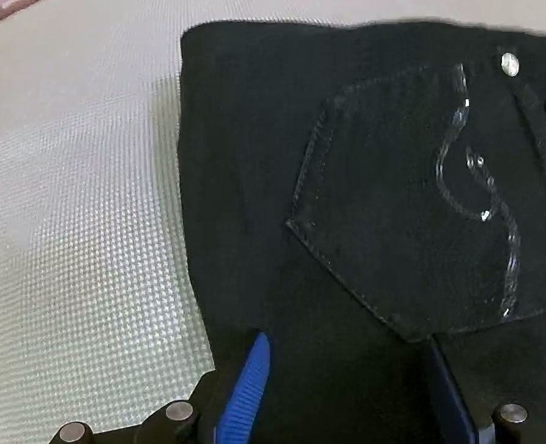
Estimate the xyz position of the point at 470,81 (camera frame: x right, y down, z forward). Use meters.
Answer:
(0.091, -0.069, 0.154)

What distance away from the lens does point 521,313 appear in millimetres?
122

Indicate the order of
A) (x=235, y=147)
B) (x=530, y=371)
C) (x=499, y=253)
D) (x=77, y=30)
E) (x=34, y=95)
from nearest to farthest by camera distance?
(x=530, y=371) → (x=499, y=253) → (x=235, y=147) → (x=34, y=95) → (x=77, y=30)

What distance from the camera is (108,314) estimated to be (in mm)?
157

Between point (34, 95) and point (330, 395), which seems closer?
point (330, 395)

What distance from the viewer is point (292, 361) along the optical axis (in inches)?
4.98

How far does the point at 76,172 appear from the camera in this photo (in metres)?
0.20

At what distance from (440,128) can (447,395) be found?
11.5 cm

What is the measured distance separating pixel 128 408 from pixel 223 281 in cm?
6.9

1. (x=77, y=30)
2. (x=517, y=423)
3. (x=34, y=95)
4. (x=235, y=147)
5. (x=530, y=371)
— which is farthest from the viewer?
(x=77, y=30)

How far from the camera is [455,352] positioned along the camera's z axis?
9.6cm

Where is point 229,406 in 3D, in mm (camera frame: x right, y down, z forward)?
(-11, 42, 80)

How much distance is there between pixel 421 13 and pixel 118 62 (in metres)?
0.25

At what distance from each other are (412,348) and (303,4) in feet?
0.91

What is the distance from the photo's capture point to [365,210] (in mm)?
144

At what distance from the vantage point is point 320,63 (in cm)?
16.4

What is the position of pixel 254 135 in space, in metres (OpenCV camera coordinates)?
(-0.008, -0.036, 0.157)

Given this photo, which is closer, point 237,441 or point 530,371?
point 237,441

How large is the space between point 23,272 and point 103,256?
0.176 feet

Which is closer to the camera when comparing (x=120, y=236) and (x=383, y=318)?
(x=383, y=318)

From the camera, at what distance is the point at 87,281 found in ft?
0.55

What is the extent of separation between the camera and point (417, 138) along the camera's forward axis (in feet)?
0.50

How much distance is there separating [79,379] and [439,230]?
6.59 inches
